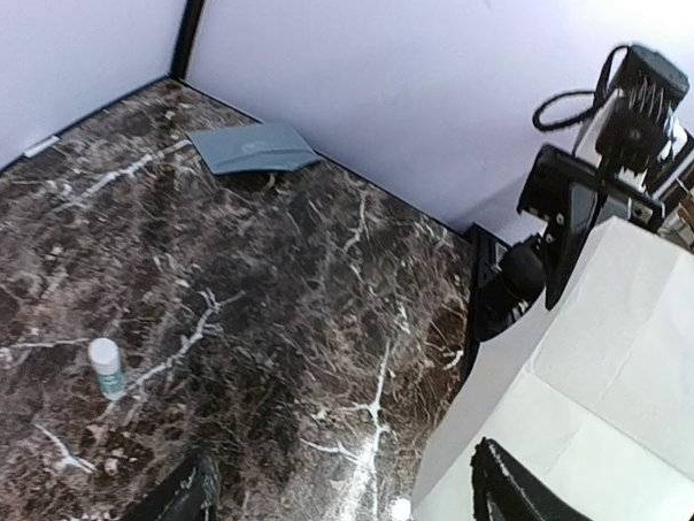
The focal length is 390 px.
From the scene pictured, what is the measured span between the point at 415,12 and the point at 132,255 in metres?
0.578

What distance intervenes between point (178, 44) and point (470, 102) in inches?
23.70

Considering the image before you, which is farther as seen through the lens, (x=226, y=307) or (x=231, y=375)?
(x=226, y=307)

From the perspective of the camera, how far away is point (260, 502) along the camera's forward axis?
31.9 cm

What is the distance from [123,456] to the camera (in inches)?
11.43

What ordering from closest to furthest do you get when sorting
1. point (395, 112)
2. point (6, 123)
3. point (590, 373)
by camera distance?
point (590, 373) → point (6, 123) → point (395, 112)

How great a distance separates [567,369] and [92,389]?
38.8 centimetres

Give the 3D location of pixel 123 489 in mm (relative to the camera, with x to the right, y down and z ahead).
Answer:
(-197, 204, 271)

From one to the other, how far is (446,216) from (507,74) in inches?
12.72

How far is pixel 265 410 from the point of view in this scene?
0.384 metres

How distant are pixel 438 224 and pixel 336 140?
263mm

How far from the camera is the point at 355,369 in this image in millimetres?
462

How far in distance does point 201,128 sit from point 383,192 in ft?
1.149

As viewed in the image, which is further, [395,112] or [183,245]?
[395,112]

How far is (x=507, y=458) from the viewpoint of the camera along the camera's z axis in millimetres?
78

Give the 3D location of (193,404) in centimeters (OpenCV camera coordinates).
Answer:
(-15.1, 14.3, 35.4)

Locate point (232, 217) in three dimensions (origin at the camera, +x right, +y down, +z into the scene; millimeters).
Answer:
(-159, -59, 533)

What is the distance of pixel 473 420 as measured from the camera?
0.624 ft

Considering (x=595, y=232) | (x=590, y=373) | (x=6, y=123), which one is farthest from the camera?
(x=6, y=123)

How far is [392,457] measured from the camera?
1.332ft

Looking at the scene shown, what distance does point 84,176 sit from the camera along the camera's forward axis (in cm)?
45.9

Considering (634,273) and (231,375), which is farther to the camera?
(231,375)

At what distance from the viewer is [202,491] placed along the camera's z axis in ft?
0.231
